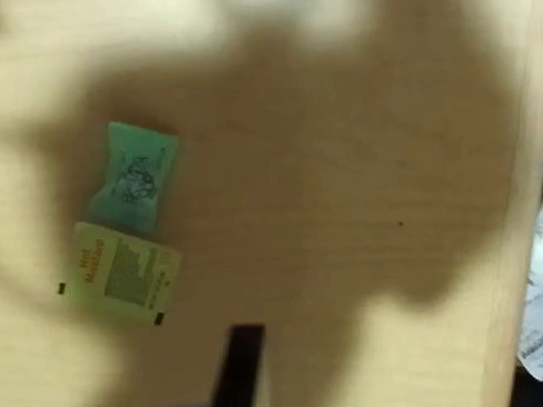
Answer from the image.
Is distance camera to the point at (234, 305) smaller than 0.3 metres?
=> No
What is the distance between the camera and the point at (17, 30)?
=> 0.443 metres
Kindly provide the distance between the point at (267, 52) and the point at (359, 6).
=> 0.055 metres
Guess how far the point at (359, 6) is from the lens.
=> 0.440 metres
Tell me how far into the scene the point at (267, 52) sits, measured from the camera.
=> 0.446 metres
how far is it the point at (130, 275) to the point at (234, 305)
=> 0.064 metres
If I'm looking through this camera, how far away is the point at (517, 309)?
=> 0.482 metres
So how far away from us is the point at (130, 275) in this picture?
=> 0.454 metres
